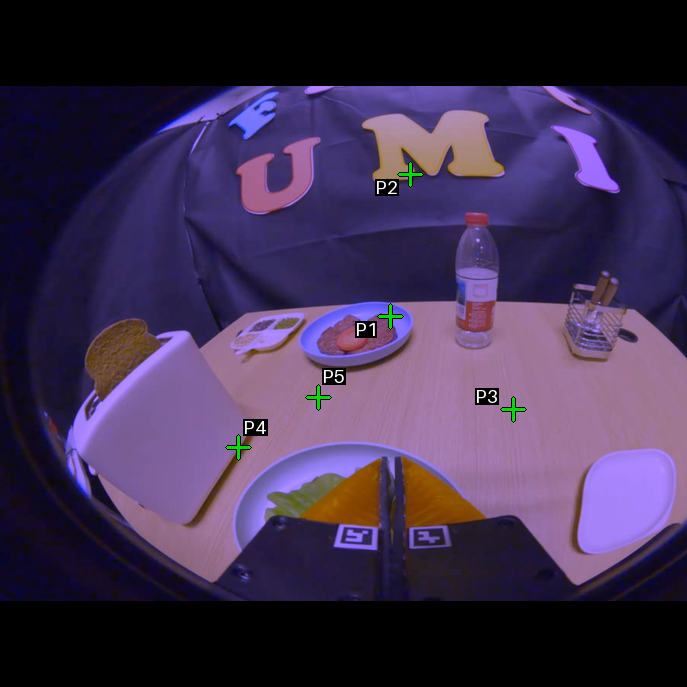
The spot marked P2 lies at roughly 19.3 inches from the camera.
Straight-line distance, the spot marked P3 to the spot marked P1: 12.7 inches.
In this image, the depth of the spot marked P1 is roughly 19.4 inches.
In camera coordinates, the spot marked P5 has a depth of 13.5 inches.
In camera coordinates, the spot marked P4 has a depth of 10.2 inches.
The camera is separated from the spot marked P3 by 8.8 inches.
